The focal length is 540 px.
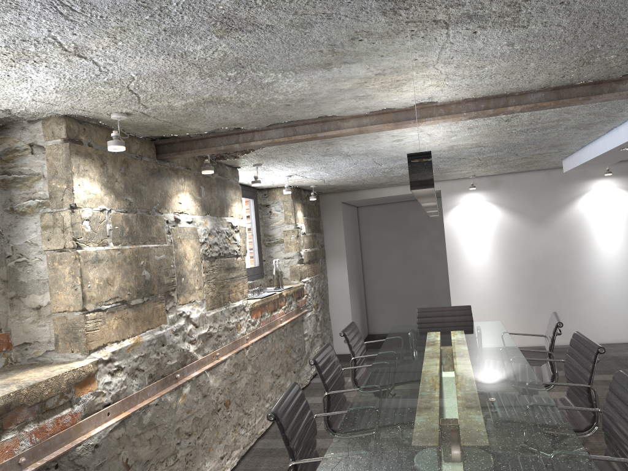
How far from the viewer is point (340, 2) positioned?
1507mm

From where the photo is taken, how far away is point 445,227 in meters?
6.91

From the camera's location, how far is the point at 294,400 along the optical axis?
8.07 ft

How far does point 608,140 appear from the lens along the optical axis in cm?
420

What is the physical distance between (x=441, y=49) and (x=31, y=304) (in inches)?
79.8

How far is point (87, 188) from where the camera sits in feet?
8.07

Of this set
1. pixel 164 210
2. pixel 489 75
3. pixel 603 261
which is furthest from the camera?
pixel 603 261

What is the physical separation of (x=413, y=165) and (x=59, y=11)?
106 centimetres

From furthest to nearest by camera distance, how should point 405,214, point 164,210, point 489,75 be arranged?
point 405,214, point 164,210, point 489,75

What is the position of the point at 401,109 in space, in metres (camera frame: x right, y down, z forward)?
(0.45, -0.65, 2.82)

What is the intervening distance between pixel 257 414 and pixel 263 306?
88cm

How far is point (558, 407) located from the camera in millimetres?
2428

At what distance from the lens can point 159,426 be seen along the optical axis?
9.29 feet

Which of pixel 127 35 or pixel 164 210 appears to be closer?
pixel 127 35

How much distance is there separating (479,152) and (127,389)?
11.2 ft

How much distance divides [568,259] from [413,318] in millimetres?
2556

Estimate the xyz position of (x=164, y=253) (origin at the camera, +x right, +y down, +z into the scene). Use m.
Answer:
(-0.85, 0.10, 3.07)

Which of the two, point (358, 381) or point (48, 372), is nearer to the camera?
point (48, 372)

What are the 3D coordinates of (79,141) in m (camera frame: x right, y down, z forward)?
(-1.05, -0.42, 2.44)

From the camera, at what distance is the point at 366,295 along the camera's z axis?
852 cm

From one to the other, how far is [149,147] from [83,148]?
60 cm

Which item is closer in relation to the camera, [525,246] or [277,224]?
[277,224]

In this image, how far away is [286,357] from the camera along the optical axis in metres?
5.18
